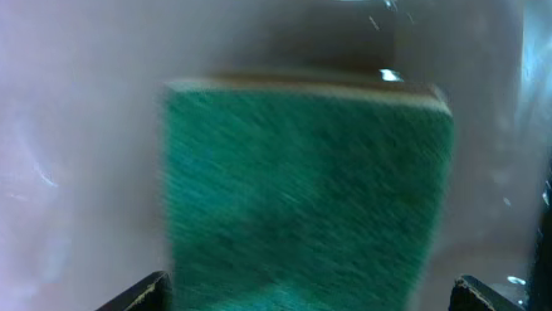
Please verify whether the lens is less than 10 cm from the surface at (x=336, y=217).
yes
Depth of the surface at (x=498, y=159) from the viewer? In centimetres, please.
Its depth is about 9.9 cm.
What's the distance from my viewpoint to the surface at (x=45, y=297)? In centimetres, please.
Estimated at 12.5 cm.
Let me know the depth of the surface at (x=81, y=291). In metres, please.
Close to 0.123 m.
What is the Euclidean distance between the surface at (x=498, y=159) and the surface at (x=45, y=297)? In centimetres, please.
approx 13.2 cm
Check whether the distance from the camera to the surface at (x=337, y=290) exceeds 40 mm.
yes
